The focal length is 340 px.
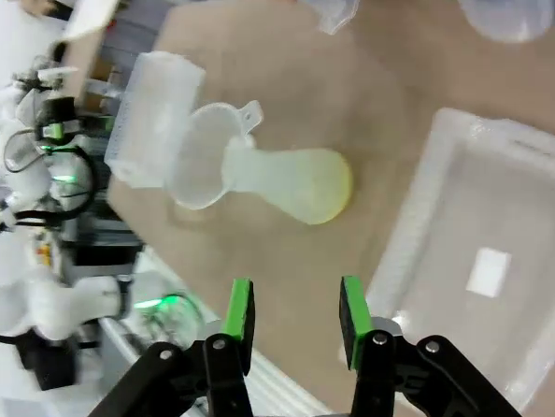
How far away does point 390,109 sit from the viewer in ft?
1.37

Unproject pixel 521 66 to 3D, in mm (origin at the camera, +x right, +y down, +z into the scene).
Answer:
(294, -173, 307)

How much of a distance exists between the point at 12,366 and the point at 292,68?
120.34 inches

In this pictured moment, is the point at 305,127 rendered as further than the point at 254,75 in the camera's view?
No

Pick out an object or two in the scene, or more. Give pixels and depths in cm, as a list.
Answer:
- white slip [490, 268]: 32.4 cm

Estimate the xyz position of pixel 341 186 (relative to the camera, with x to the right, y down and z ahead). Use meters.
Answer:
(0.084, -0.029, 0.436)

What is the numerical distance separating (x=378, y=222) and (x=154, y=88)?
66.6 cm

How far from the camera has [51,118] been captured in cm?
49.8

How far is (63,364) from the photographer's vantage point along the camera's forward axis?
2.10 metres

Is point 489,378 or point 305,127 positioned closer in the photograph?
point 489,378

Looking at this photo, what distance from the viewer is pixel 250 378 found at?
69.8 cm

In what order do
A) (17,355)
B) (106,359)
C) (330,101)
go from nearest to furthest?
(330,101) < (106,359) < (17,355)

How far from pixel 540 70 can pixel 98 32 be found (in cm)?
171.9

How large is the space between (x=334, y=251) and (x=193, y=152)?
0.758ft

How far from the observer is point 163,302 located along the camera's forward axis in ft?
2.92

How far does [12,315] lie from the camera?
1.917ft

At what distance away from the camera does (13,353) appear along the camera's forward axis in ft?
6.55

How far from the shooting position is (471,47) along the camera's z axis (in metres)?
0.35
